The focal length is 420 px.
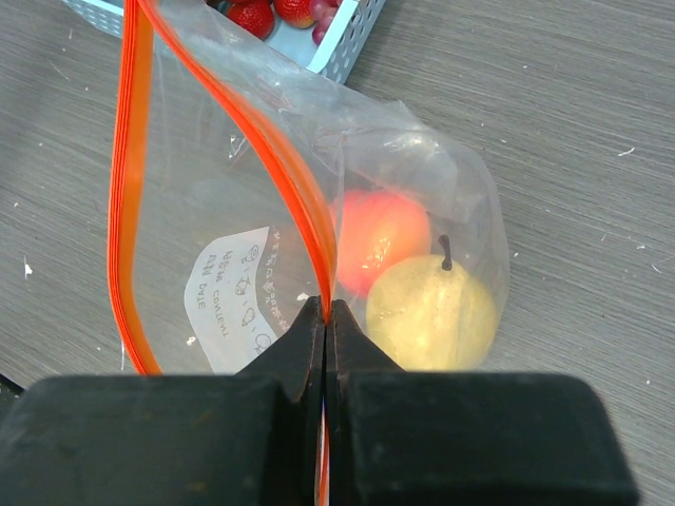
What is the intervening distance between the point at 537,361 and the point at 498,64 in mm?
238

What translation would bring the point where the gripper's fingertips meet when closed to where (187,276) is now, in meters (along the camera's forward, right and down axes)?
(0.218, -0.126, -0.001)

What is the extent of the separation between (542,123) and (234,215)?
264mm

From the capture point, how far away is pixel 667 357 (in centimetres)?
29.0

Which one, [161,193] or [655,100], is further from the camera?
[161,193]

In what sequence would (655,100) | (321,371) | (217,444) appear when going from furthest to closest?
(655,100) > (321,371) > (217,444)

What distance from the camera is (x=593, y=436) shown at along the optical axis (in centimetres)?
3.2

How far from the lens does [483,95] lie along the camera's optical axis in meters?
0.34

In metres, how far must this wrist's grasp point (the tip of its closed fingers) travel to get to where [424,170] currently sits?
0.21

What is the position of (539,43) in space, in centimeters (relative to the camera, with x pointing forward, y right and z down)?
(33.3, 16.8, -17.4)

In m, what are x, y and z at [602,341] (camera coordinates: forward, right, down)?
(0.299, 0.197, 0.061)

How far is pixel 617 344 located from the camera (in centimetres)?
29.7

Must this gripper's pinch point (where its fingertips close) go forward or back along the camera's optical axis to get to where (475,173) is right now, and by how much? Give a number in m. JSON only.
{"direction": "forward", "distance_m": 0.179}

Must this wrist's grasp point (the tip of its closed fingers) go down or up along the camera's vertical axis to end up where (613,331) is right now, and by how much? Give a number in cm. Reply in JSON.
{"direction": "down", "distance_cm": 3.6}

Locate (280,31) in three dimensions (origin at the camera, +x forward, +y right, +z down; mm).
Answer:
(373, -47, -205)

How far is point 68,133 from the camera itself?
1.348ft

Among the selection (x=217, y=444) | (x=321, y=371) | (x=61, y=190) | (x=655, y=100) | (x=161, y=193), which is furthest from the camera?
(x=61, y=190)

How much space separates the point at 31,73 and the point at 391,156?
39.4 centimetres

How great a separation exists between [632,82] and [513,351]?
0.743 feet

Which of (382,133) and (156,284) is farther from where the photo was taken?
(156,284)

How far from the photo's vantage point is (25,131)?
422mm

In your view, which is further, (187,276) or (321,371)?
(187,276)

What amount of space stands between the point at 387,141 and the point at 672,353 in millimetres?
256

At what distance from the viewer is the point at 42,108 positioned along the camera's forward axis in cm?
42.1

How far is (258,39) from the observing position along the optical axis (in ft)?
1.17

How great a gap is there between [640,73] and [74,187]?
19.78 inches

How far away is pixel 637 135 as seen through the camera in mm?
311
